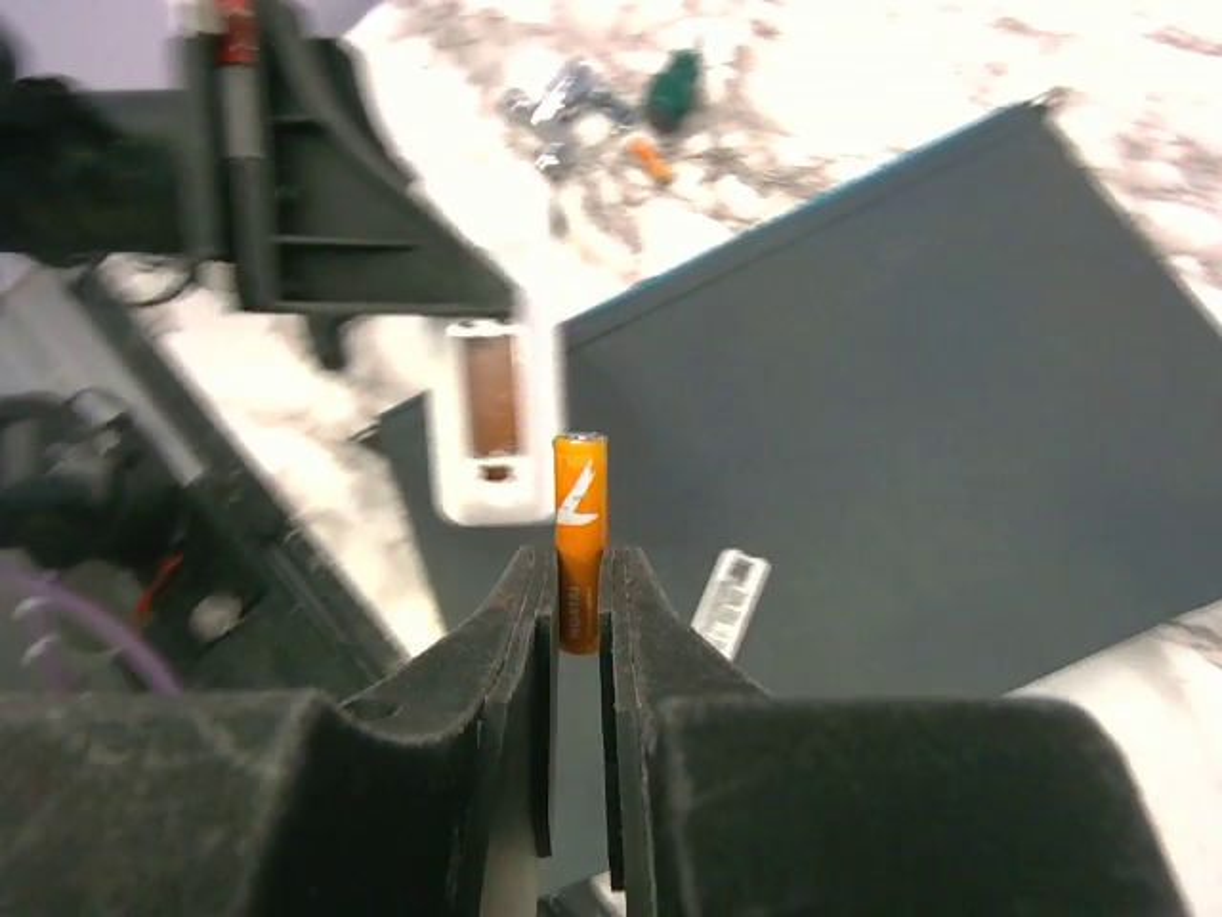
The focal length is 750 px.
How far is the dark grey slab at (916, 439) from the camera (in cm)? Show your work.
True size ≈ 28.4 cm
Endpoints: (806, 209), (1032, 679)
Size in pixels = sqrt((1032 - 806)^2 + (679 - 209)^2) = 522 px
Depth = focal length * true size / size in pixels = 750 * 28.4 / 522 = 40.8 cm
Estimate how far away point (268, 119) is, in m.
0.239
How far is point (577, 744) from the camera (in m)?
0.041
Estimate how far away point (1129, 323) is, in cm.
39.0
